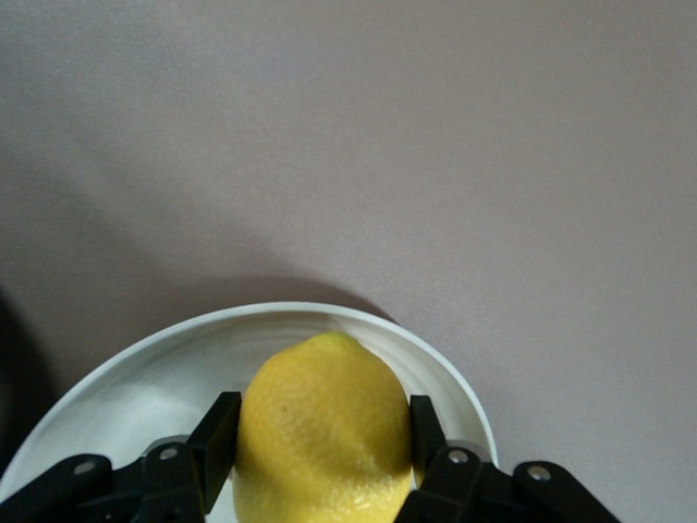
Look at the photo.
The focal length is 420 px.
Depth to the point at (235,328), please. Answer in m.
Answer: About 0.154 meters.
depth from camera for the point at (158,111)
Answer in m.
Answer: It's roughly 0.152 meters from the lens.
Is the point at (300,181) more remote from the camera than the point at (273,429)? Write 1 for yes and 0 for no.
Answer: 1
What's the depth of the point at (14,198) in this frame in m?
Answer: Approximately 0.144 meters.
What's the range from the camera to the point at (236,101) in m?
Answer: The camera is 0.158 meters from the point at (236,101).
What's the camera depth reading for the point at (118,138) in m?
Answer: That's 0.150 meters.
